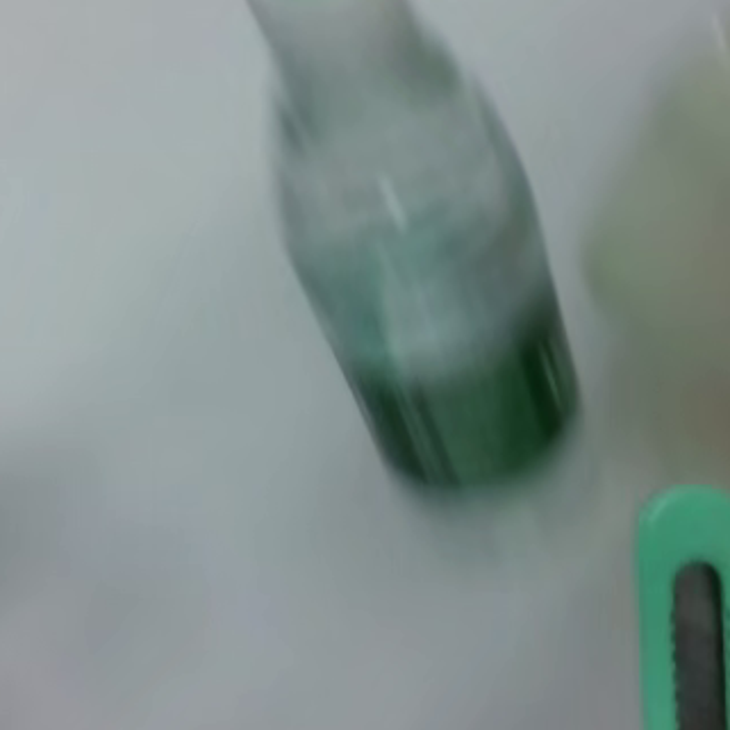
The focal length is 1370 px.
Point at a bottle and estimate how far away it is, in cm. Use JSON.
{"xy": [419, 283], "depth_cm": 31.1}
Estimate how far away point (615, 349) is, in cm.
41.2
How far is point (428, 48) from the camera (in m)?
0.30
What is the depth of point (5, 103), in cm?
57.4
